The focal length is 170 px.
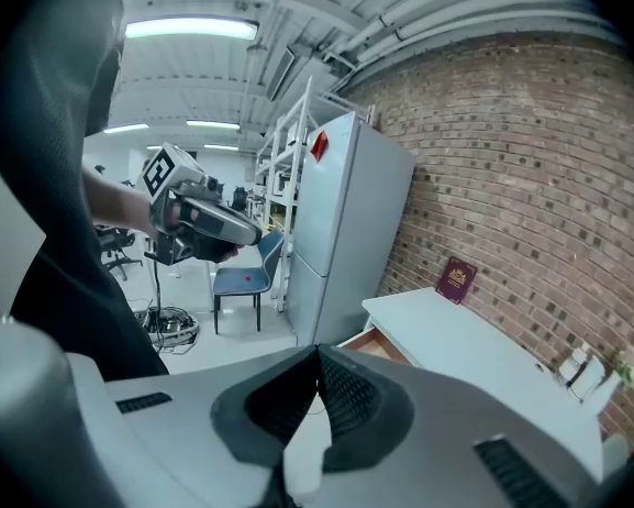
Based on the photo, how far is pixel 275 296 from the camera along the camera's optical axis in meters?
1.52

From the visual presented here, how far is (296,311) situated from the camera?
4.091 ft

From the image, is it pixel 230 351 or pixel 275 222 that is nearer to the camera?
pixel 230 351

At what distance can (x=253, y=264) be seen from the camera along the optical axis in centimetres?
236.4

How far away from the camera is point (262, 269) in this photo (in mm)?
1343

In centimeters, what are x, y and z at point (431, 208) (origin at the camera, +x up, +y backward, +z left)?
(28.8, -88.8, -70.1)

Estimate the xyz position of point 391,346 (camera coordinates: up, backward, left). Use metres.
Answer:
(-0.399, -0.618, -0.322)

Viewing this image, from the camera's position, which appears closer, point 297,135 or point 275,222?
point 297,135

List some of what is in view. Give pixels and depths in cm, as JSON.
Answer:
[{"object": "drawer", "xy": [378, 344], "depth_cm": 67.6}]

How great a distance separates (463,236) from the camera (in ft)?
2.37

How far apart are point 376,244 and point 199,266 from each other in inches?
86.14

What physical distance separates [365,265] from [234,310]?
1219 millimetres

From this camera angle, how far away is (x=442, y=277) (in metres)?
0.79

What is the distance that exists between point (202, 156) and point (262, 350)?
5.13 meters

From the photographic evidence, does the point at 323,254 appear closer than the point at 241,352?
Yes

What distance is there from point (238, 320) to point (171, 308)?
589 millimetres

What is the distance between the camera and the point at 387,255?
1.10 m

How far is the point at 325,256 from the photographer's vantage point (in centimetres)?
86.0
